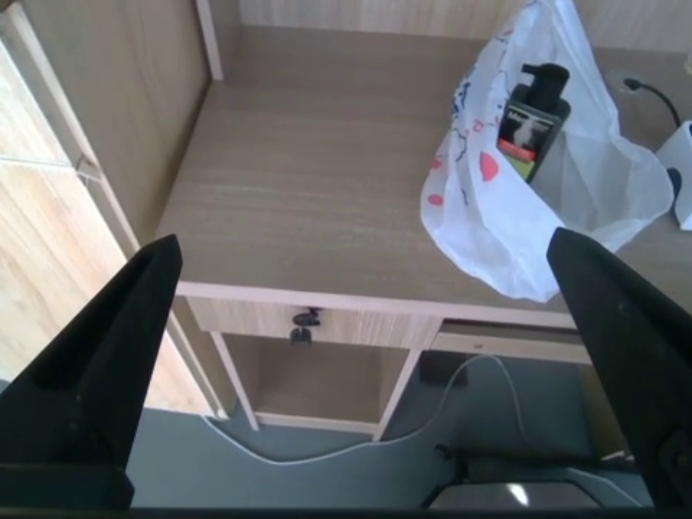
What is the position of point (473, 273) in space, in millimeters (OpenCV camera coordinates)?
(118, 14, 464)

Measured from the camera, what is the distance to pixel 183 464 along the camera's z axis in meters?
1.01

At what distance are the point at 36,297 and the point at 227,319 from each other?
28.3 centimetres

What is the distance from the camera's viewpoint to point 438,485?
3.362 feet

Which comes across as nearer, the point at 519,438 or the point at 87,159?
the point at 87,159

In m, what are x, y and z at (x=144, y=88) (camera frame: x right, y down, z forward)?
(-0.208, -0.176, 0.488)

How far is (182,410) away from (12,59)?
825 millimetres

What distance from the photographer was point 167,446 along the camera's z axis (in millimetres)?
1026

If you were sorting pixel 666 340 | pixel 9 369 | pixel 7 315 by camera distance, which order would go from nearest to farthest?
pixel 666 340 < pixel 7 315 < pixel 9 369

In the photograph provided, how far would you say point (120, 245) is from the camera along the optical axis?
1.620 feet

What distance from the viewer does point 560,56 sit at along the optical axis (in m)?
0.60

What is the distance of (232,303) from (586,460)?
0.94m

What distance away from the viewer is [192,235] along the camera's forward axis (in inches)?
19.64

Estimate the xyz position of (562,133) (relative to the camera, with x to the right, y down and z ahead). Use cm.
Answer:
(26.1, -15.3, 60.8)

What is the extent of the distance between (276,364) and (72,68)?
77.1cm

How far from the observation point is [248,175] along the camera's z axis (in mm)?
553

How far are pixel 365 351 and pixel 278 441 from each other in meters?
0.28

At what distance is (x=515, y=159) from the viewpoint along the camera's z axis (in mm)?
554

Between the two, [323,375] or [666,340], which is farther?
[323,375]

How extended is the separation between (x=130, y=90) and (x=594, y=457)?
1.15m

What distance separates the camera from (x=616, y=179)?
0.55 m

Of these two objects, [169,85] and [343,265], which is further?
[169,85]

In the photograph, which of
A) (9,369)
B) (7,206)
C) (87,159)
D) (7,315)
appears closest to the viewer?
(87,159)
